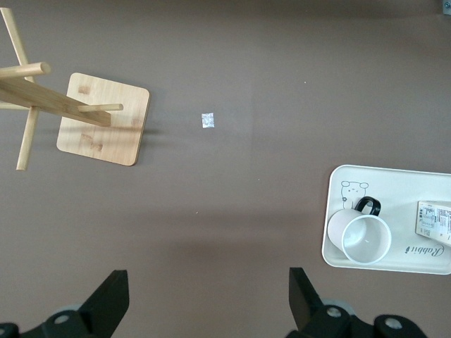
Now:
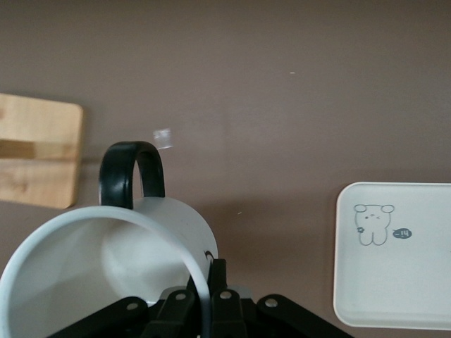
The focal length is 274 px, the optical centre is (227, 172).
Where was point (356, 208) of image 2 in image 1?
[342, 183]
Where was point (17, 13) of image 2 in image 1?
[107, 17]
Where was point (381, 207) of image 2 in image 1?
[360, 184]
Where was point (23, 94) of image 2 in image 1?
[104, 77]
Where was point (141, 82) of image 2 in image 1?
[195, 77]
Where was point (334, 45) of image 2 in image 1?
[336, 65]
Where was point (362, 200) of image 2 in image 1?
[347, 178]
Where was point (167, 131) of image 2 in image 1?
[211, 115]
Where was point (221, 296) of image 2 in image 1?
on the gripper
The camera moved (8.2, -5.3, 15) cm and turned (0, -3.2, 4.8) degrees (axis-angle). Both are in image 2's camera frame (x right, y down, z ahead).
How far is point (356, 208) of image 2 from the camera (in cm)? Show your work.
In image 1: (342, 183)
Lens distortion: small
With the camera's turn undone = (342, 183) rotated by (0, 3.2, -4.8) degrees = (361, 173)
Disparity in y = 173 - 208 = -35 px
Pixels from centre = 173 - 172 = 1 px
Depth = (focal length × move down - pixels from centre × move ahead) / disparity = (274 × (-5.3) - 1 × 15) / (-35) = (-1452.2 - 15) / (-35) = -1467.2 / (-35) = 41.9 cm
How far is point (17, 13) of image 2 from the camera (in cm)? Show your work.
In image 1: (107, 17)
Lens distortion: small
With the camera's turn undone = (107, 17) rotated by (0, 3.2, -4.8) degrees = (113, 30)
Disparity in x = 113 - 17 = 96 px
Pixels from centre = 113 - 227 = -114 px
Depth = (focal length × move right - pixels from centre × move ahead) / disparity = (274 × 8.2 - (-114) × 15) / 96 = (2246.8 - (-1710)) / 96 = 3956.8 / 96 = 41.2 cm
